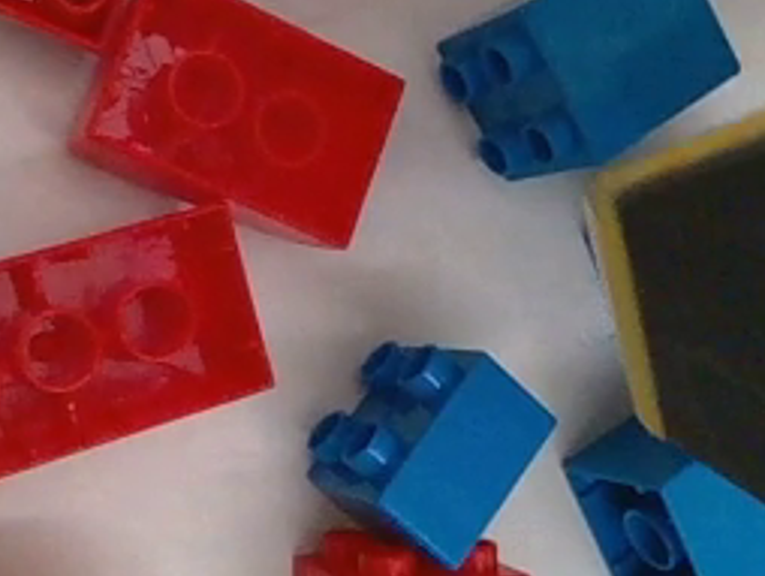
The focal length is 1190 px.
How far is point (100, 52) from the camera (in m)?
0.193
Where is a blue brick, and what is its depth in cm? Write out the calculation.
Pixel: (564, 82)
Edges: (478, 126), (708, 1)
Apparent span = √((708 − 478)² + (126 − 1)²) = 262 px
Actual span ≈ 4.8 cm
Distance from the camera = focal length × actual span / apparent span = 1190 × 4.8 / 262 = 21.8 cm
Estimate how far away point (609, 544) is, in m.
0.238
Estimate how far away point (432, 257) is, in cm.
23.0
